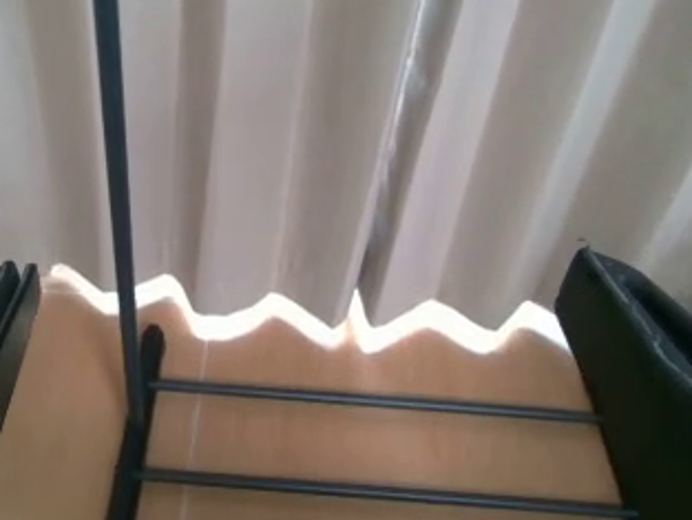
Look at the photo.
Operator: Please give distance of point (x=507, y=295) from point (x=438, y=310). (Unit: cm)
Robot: 13.0 cm
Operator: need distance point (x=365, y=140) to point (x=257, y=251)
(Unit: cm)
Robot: 28.3 cm
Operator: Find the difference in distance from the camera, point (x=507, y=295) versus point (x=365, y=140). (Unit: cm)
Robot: 23.5 cm
